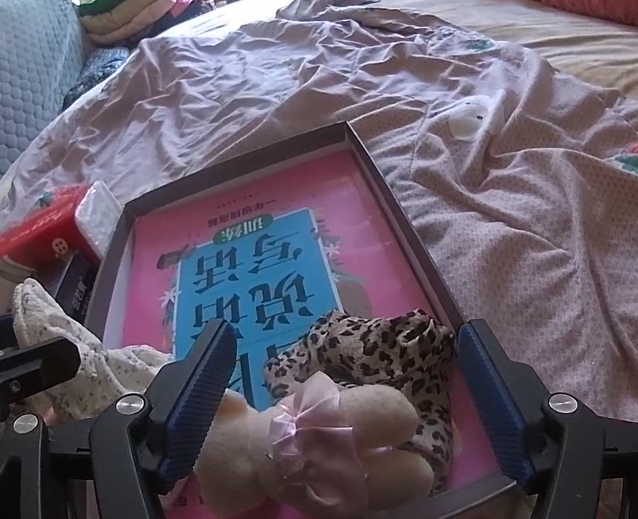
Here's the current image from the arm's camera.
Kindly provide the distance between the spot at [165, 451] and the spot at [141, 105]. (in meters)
about 0.670 m

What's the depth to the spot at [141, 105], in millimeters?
about 602 mm

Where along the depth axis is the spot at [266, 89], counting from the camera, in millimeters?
about 529 mm

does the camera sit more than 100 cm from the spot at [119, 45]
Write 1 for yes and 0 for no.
1

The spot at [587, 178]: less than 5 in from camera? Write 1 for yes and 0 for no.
0

